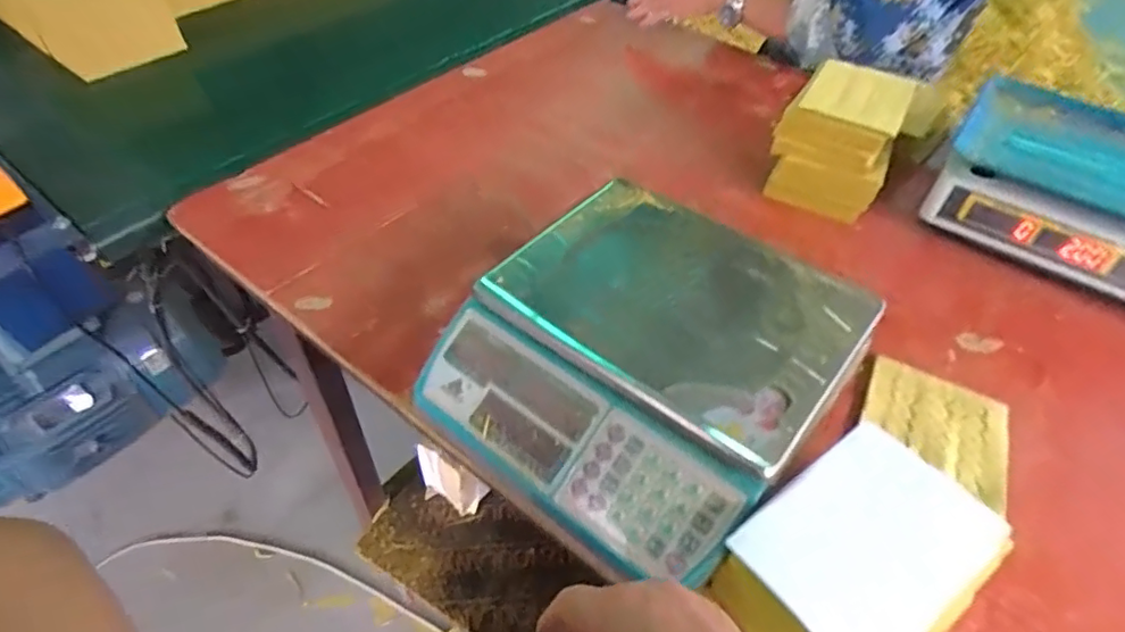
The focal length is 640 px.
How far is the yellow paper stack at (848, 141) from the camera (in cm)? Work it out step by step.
Opposite edges: (860, 66), (809, 211)
Physical size ≈ 19.8 cm
Size in pixels = sqrt((860 - 809)^2 + (211 - 66)^2) = 154 px
Distance = focal length * physical size / size in pixels = 640 * 19.8 / 154 = 82.3 cm
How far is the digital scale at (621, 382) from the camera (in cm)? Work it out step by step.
Opposite edges: (746, 233), (538, 525)
Physical size ≈ 32.5 cm
Size in pixels = sqrt((746 - 538)^2 + (525 - 233)^2) = 359 px
Distance = focal length * physical size / size in pixels = 640 * 32.5 / 359 = 57.9 cm
